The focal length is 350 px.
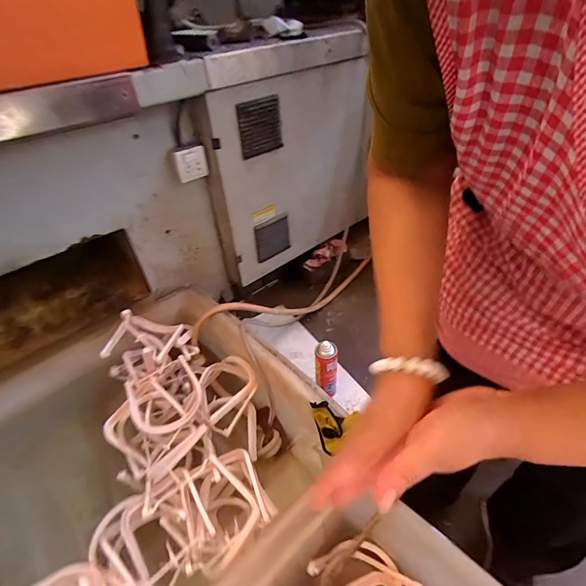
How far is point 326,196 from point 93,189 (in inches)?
32.76

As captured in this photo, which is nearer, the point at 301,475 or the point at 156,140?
the point at 301,475

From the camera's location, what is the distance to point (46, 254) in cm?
92.8

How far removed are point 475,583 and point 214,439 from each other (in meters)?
0.651

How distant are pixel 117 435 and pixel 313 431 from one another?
50.6 centimetres

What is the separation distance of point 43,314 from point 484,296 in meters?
1.170

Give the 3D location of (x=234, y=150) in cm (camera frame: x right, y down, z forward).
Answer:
(-18.2, -43.8, 107.3)

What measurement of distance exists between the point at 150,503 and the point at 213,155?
3.162ft

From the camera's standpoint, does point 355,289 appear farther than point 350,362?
Yes

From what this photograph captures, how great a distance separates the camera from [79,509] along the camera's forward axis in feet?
2.922

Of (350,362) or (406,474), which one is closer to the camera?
(406,474)

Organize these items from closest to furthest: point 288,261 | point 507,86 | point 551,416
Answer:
point 507,86 → point 551,416 → point 288,261

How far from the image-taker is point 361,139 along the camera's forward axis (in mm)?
1314

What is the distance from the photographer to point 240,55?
92.5 centimetres

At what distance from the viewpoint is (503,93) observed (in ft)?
0.628

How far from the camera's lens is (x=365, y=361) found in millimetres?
1163

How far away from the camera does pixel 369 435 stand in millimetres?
291

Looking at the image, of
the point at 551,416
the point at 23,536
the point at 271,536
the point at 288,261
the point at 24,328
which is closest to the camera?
the point at 551,416

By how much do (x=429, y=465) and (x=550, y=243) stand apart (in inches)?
7.09

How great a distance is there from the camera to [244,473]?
2.697ft

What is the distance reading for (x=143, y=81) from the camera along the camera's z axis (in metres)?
0.843

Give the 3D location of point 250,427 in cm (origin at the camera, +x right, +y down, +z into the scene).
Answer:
(-11.0, 34.9, 90.5)

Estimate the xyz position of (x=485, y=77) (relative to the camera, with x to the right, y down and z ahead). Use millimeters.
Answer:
(107, -120, 195)
